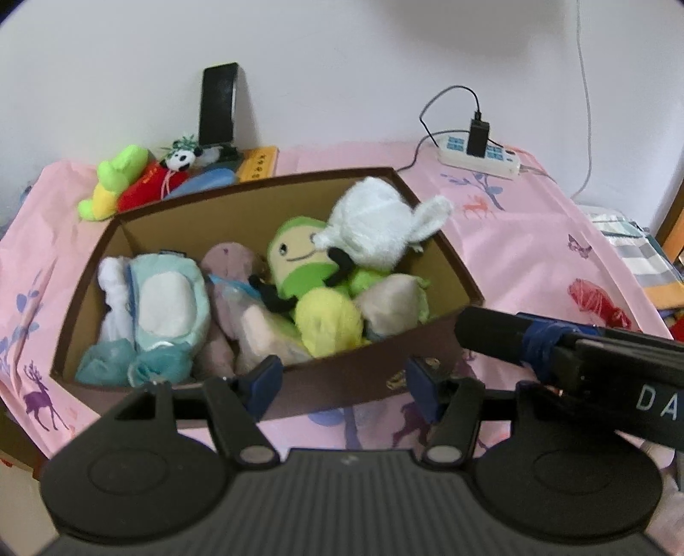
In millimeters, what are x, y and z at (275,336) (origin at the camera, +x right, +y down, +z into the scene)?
(-55, 37, 218)

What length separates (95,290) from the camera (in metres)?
0.22

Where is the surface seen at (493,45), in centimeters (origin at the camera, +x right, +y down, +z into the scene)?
(28.4, -48.3, 45.9)

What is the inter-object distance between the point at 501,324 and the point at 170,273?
253mm

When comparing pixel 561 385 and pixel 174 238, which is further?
pixel 174 238

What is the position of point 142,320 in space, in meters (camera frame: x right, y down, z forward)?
(-0.173, 0.030, 0.221)

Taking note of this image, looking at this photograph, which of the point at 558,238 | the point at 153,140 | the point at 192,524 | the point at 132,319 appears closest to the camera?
the point at 192,524

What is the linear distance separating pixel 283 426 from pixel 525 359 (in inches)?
8.08

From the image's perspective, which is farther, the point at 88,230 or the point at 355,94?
the point at 355,94

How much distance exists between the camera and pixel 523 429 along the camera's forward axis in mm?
63

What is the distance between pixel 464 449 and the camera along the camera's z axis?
6.0cm

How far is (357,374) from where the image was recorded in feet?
0.64

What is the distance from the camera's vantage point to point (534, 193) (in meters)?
0.50

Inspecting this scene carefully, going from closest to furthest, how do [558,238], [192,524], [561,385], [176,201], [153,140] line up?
[192,524], [561,385], [176,201], [558,238], [153,140]

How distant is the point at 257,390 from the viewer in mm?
110

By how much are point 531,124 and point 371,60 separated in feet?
1.32

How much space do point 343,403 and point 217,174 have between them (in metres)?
0.40

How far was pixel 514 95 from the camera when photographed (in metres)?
0.54

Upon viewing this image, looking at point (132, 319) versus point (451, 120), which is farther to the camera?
point (451, 120)

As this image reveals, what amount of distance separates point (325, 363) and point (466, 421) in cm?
10.4

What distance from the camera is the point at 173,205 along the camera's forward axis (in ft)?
0.94

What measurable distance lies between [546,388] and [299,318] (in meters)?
0.17

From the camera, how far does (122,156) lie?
45.2 centimetres
